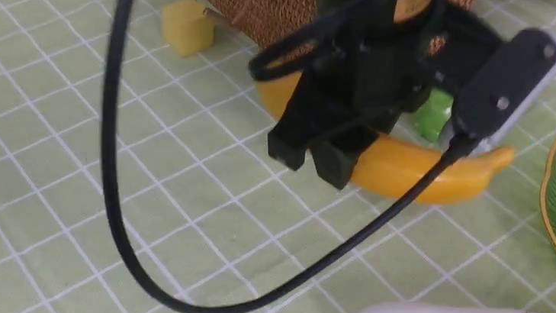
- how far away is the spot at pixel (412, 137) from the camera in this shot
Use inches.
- 23.2 in from the camera.
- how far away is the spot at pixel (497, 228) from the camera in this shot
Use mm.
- 524 mm.
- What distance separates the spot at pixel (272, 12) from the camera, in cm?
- Looks like 61.6 cm.
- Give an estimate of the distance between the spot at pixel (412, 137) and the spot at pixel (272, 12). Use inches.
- Around 6.4 in.
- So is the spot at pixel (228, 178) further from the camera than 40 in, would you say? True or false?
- false
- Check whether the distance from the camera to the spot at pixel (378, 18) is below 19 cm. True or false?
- false
